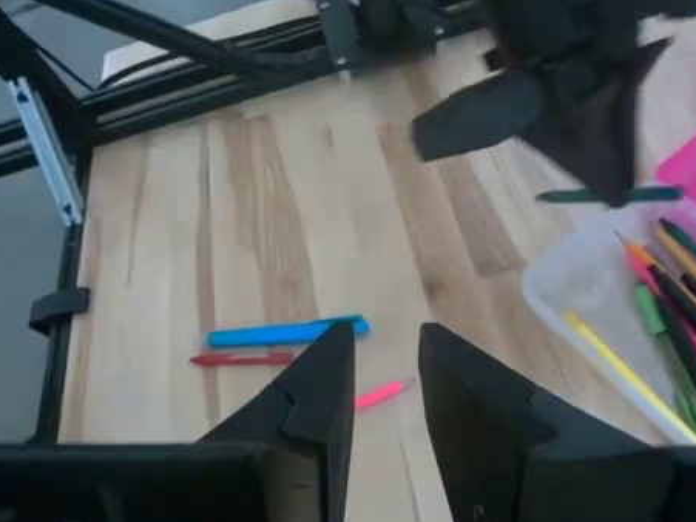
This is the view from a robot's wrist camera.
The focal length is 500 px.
The estimated depth of the yellow pencil @ (573,320) from the camera is 35.7 cm.
Distance from the fingertips to the blue pen @ (287,334): 29.8 cm.
